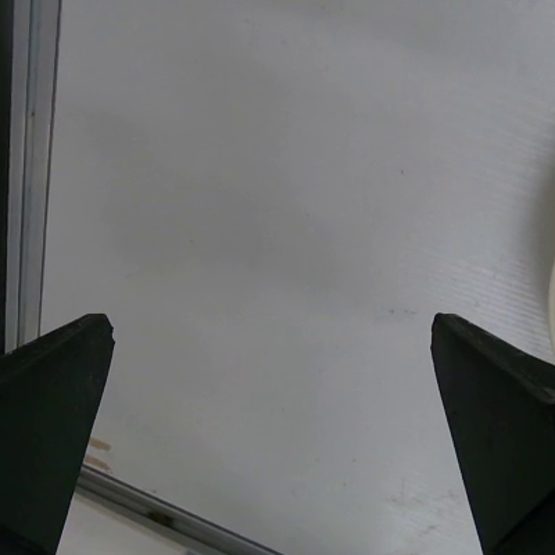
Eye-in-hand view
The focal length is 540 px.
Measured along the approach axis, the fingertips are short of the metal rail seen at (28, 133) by 17.2 centimeters.
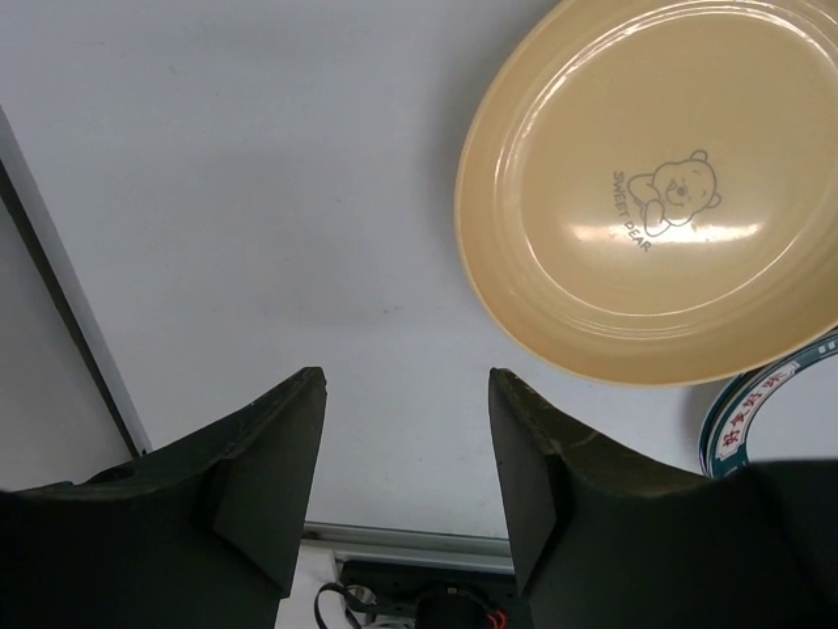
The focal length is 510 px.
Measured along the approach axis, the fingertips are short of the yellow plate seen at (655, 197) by 11.1 centimeters.
